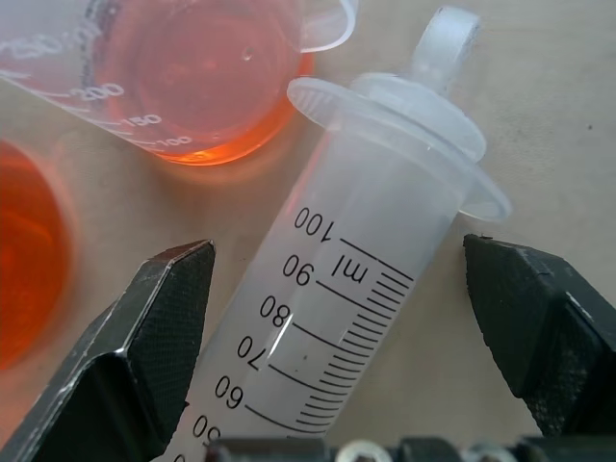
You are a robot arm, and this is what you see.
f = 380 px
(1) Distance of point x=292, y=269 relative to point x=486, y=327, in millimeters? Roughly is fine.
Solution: My estimate is 49 mm.
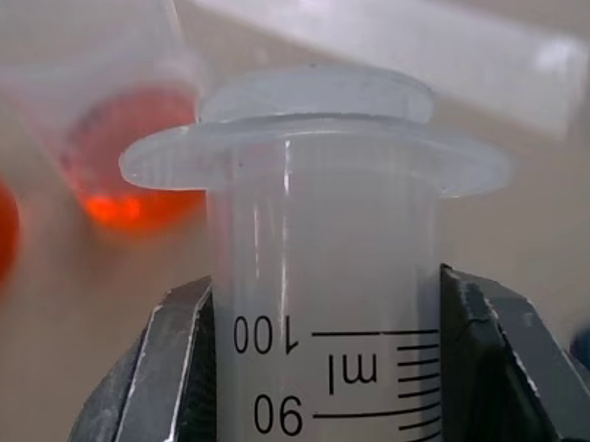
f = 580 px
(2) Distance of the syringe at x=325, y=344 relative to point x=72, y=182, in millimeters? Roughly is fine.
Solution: My estimate is 154 mm.
